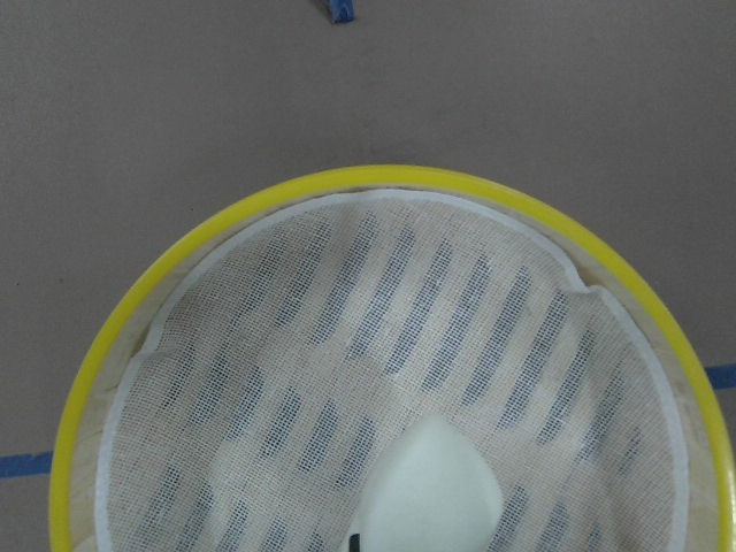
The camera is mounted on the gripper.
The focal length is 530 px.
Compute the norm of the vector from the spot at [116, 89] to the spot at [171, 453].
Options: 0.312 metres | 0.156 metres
0.156 metres
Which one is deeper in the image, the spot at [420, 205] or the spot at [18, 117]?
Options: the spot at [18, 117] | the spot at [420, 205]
the spot at [18, 117]
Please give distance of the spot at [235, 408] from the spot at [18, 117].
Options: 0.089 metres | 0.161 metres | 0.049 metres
0.161 metres
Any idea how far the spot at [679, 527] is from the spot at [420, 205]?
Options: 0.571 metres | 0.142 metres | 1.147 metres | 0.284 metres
0.142 metres
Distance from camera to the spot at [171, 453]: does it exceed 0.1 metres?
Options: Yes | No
Yes
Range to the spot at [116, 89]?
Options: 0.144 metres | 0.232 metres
0.232 metres
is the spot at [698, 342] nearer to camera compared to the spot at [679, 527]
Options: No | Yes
No
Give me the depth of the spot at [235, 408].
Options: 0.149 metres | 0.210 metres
0.210 metres
